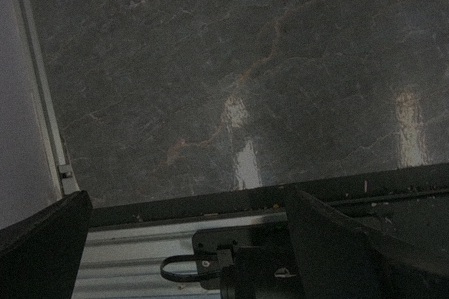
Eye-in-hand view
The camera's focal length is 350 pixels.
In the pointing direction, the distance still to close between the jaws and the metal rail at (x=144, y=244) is 4.0 inches.
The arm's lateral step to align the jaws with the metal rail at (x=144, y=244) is 2.2 inches to the left.
